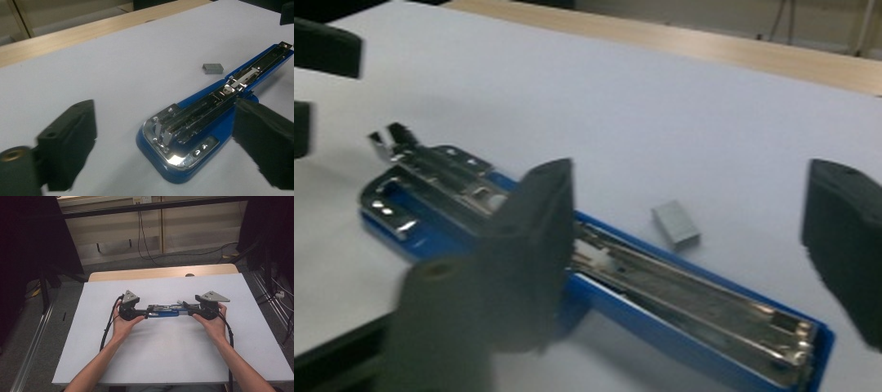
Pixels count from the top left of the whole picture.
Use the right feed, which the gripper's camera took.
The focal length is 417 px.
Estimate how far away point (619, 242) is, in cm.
14.4
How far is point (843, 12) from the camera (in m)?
1.261
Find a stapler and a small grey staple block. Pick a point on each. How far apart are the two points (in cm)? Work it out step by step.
Stapler: pixel (679, 285), depth ~ 12.6 cm
Small grey staple block: pixel (677, 223), depth ~ 18.5 cm
Gap in the image plane ~ 1.1 cm
Depth gap = 18.5 - 12.6 = 5.9 cm
Straight-line distance = sqrt(gap in the image plane**2 + depth gap**2) = sqrt(1.1**2 + 5.9**2) = 6.0 cm
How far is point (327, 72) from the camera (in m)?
0.216
